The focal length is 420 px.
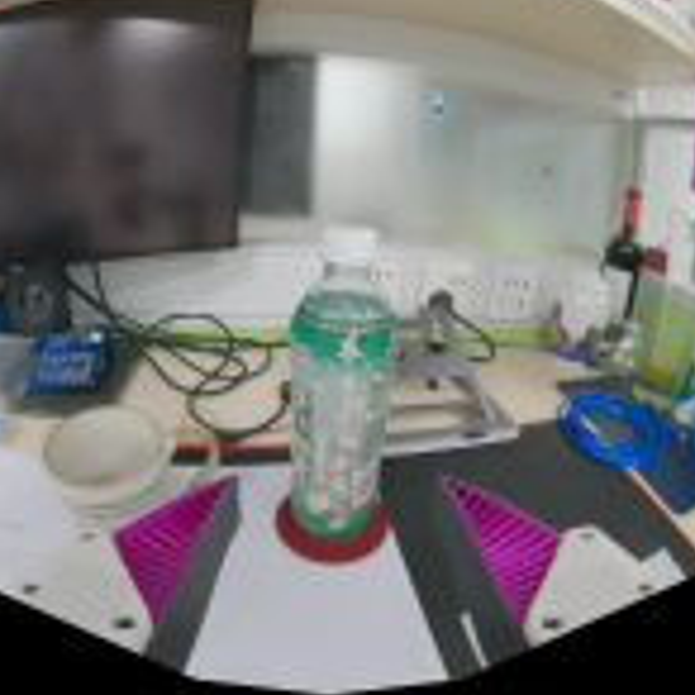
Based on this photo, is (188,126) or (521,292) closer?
(188,126)

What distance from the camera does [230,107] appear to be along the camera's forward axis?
395mm

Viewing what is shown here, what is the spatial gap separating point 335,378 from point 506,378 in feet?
1.317

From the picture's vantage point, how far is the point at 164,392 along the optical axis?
1.501ft

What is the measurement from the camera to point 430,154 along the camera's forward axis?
533mm

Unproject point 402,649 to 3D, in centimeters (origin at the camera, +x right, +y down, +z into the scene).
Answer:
(3.6, 18.8, 20.4)

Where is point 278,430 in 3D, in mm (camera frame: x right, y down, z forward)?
(-69, 85, 415)

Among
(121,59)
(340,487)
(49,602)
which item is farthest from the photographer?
(121,59)

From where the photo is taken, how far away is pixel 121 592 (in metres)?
0.072

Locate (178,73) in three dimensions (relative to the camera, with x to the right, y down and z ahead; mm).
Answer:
(-181, -292, 349)

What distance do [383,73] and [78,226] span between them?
43.2cm

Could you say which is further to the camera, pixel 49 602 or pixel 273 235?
pixel 273 235

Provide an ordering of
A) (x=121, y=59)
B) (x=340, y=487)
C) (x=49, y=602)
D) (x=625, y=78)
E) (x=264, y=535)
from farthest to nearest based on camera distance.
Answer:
(x=625, y=78) > (x=121, y=59) > (x=264, y=535) > (x=340, y=487) > (x=49, y=602)

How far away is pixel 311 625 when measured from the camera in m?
0.219

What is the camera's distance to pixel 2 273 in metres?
0.345

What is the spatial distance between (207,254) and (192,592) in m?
0.488

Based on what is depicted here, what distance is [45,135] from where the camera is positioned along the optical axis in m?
0.307

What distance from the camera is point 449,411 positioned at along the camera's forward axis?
0.461 m

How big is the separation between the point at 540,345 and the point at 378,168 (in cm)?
38.9

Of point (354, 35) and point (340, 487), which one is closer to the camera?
point (340, 487)

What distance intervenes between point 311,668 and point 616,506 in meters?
0.301

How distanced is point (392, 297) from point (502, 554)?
0.496 meters

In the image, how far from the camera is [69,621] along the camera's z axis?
2.23 inches
